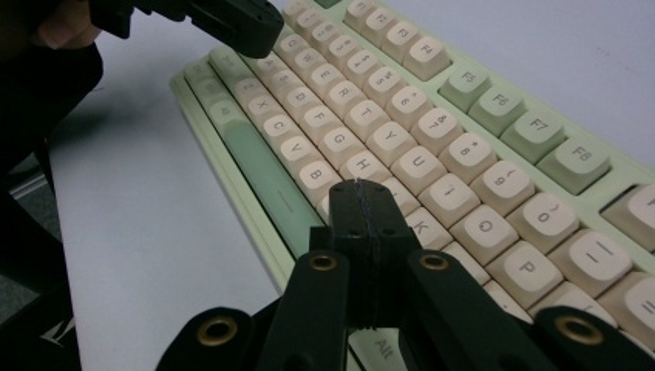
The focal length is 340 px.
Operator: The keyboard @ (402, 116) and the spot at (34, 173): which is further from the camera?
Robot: spot at (34, 173)
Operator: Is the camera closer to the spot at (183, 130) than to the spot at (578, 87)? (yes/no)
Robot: no
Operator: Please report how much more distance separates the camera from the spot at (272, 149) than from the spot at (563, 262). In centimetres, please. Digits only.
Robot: 5.6
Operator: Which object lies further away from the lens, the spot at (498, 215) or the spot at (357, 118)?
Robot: spot at (357, 118)
